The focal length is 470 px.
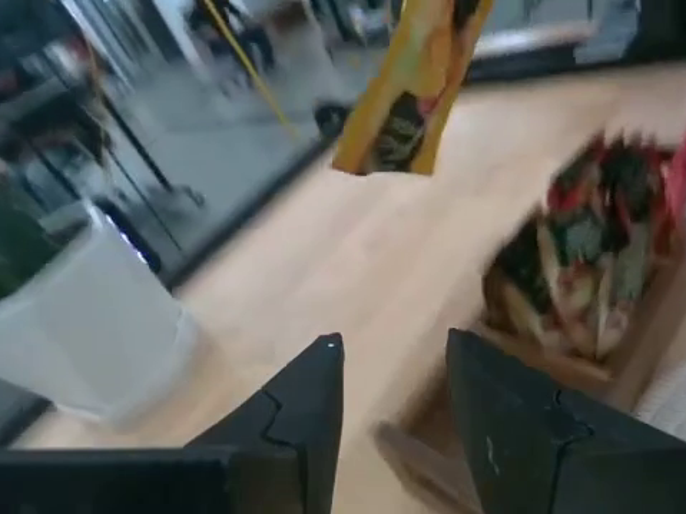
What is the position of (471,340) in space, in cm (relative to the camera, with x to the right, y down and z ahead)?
(2.7, 1.8, 9.8)

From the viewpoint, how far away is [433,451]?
0.20m

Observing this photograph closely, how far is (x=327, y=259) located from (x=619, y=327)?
0.28 metres

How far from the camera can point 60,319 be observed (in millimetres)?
313

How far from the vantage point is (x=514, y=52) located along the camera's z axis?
62.0cm

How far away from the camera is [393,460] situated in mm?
218

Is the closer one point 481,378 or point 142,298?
point 481,378

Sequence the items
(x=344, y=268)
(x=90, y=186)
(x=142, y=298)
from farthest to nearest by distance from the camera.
(x=90, y=186), (x=344, y=268), (x=142, y=298)

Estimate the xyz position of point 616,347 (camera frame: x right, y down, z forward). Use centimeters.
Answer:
(12.5, 4.1, 21.0)

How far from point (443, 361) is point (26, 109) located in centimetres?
314.9

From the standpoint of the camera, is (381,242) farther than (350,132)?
Yes

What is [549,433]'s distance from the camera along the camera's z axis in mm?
61

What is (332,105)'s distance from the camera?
69.5 cm

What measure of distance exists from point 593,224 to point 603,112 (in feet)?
0.96

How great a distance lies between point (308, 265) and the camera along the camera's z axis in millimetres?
448

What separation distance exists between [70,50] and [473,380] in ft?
11.13

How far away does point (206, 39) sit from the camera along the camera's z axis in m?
4.78

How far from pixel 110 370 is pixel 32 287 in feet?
0.29

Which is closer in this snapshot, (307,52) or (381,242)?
(381,242)

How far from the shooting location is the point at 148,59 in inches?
177.76

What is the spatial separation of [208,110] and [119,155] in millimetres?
1345

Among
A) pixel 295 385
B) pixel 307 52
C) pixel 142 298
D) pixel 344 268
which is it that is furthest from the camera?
pixel 307 52

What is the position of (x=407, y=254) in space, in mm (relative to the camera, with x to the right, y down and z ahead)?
(56, -2, 401)
